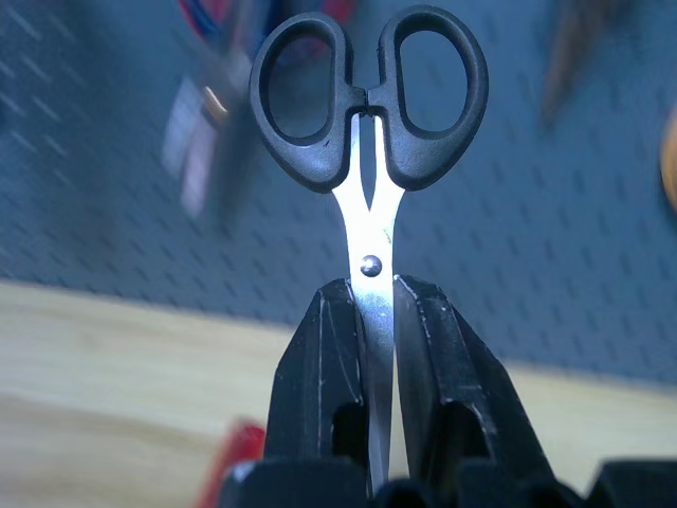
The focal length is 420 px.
Give me the depth of pixel (84, 227). (in centimetres)

The camera's distance to pixel (84, 227) comes out to 32 centimeters.

Nearer to camera: pixel (387, 82), or pixel (42, 140)?

Between pixel (387, 82) and pixel (42, 140), the one that comes first in depth is pixel (387, 82).

I'm wondering how far pixel (84, 227) is from pixel (618, 24). (in centimetres)

Taking depth into account, pixel (618, 24) and pixel (84, 227) are 37 centimeters apart.

In this picture, how far from the camera is pixel (294, 306) (centimetres)?

The depth of pixel (294, 306) is 33 centimeters.

Now determine: pixel (197, 342) or pixel (610, 127), which is farther from the camera?

As for pixel (197, 342) and pixel (610, 127), the farther away is pixel (197, 342).

